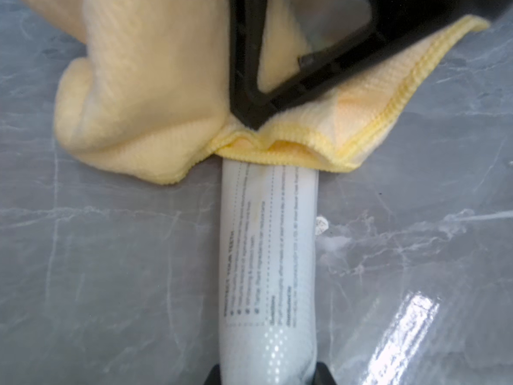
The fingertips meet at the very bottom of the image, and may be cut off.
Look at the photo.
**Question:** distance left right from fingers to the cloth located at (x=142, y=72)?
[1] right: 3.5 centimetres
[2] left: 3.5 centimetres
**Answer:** 2

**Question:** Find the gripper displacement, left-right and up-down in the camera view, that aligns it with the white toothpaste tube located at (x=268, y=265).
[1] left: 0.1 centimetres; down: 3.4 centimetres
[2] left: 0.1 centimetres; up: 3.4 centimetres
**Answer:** 2

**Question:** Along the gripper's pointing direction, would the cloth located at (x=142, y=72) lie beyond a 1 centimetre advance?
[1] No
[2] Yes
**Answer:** 2

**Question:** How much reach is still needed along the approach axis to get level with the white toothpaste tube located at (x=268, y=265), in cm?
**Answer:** 1.2 centimetres.

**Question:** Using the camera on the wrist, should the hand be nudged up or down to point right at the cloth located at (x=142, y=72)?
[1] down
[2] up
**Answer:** 2

